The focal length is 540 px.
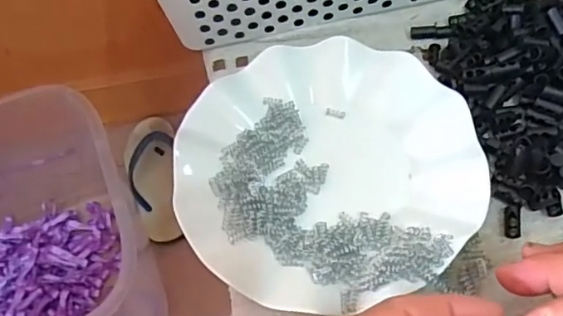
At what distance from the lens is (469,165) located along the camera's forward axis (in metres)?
0.32

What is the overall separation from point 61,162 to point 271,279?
758mm

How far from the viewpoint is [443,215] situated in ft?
1.02

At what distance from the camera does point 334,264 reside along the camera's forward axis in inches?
11.89

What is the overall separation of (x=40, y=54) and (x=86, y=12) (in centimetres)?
12.7

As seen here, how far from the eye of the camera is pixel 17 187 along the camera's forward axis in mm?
956

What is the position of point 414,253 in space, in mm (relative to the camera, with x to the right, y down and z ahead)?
(72, 52, 293)

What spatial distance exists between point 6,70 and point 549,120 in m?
0.78

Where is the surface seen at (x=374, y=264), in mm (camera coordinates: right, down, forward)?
(51, 58, 296)

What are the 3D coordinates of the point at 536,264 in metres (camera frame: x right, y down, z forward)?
(0.116, 0.049, 0.242)

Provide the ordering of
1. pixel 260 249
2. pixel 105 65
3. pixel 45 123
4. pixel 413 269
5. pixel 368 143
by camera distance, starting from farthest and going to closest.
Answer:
1. pixel 45 123
2. pixel 105 65
3. pixel 368 143
4. pixel 260 249
5. pixel 413 269

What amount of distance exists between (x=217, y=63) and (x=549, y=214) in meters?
0.25

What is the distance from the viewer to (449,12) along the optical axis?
0.40 metres

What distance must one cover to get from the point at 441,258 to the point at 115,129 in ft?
2.65

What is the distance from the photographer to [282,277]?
30.6 cm

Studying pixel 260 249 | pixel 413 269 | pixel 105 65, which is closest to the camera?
pixel 413 269

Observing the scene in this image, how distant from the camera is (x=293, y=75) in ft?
1.25

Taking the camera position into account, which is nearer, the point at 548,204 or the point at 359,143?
the point at 548,204

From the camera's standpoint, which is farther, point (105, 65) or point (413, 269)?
point (105, 65)

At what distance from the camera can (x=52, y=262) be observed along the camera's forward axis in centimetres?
84.5

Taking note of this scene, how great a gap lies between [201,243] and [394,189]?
121mm

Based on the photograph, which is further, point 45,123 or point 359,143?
point 45,123

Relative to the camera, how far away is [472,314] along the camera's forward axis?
235 millimetres
